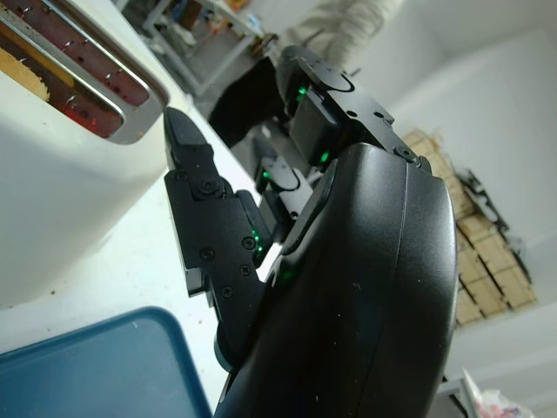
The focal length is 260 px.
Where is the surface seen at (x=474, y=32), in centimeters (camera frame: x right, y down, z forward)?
(201.8, -171.5, 254.3)

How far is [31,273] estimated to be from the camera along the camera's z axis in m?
0.152

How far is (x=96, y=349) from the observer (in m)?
0.204

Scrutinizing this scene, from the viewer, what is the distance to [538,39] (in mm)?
2328

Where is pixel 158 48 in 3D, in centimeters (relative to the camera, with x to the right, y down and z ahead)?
(-102.2, -142.7, 237.3)

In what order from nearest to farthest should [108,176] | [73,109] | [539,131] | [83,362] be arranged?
[108,176]
[73,109]
[83,362]
[539,131]

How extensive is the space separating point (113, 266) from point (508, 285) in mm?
3735

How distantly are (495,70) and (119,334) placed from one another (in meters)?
3.519

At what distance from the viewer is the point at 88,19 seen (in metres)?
0.167

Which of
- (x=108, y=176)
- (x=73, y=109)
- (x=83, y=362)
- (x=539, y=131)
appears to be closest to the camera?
(x=108, y=176)

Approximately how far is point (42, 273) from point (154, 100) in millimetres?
127

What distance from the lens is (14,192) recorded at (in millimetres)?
103

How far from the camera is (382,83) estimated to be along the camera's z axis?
9.500 feet

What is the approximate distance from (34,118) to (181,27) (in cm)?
308.9

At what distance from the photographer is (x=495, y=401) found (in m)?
1.225

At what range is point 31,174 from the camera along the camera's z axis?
10.0 centimetres

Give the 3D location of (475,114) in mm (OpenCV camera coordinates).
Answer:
(2037, -908, 2592)

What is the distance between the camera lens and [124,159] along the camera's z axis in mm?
117

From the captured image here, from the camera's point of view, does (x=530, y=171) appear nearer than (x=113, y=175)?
No

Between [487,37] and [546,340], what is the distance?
10.481 feet

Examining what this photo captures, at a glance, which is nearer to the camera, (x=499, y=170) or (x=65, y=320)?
(x=65, y=320)

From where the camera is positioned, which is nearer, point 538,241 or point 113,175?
point 113,175

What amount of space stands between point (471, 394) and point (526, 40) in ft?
10.045
